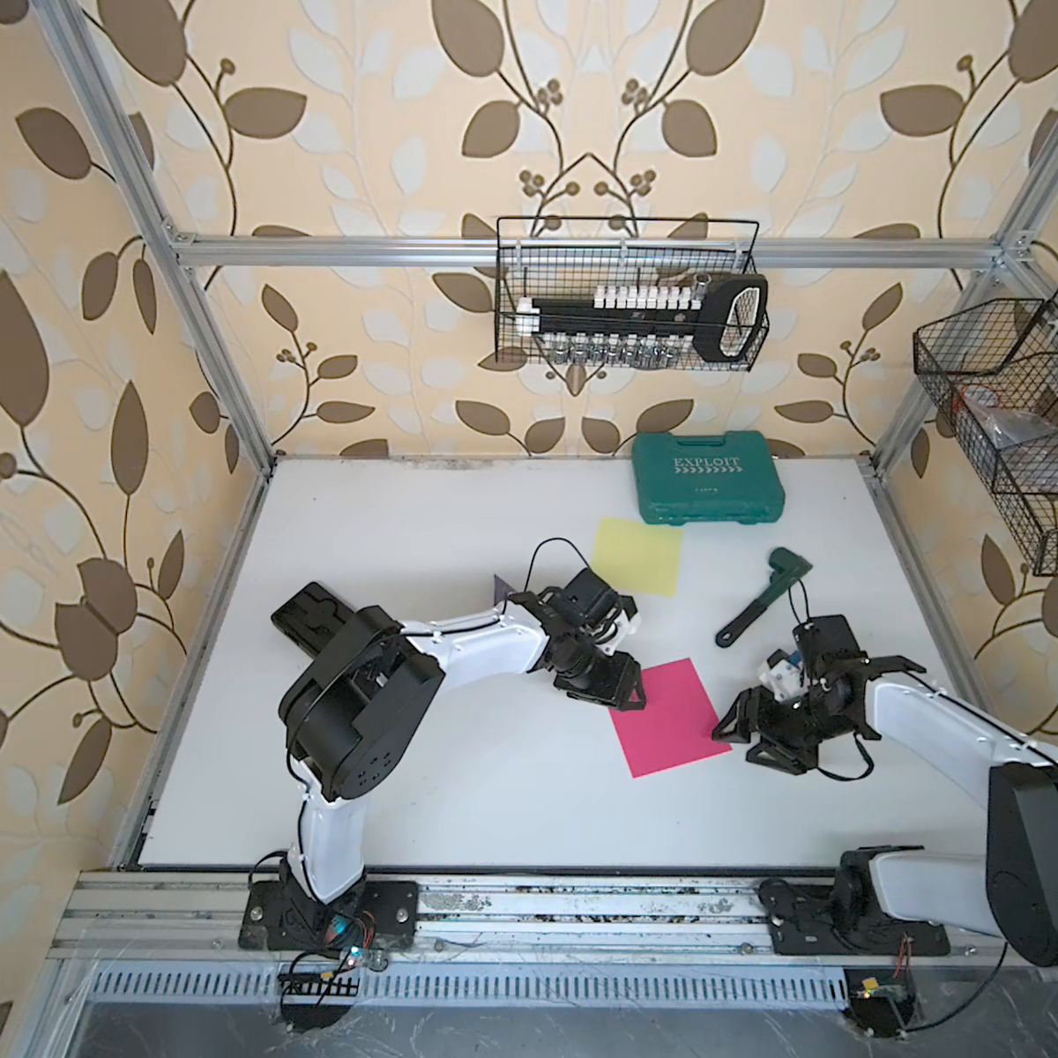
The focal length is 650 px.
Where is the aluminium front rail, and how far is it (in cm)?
(605, 914), 75.9 cm
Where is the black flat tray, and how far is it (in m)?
(318, 613), 1.014 m
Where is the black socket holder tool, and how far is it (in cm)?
(726, 315), 85.4 cm
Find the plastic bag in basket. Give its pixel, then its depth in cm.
(1031, 452), 71.1 cm
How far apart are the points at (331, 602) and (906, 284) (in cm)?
101.2
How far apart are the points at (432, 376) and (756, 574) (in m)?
0.65
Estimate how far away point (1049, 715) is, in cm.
86.3
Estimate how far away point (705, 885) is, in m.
0.77
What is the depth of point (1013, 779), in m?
0.44
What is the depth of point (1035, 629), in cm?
89.0
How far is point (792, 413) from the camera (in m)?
1.19
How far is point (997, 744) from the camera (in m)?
0.49
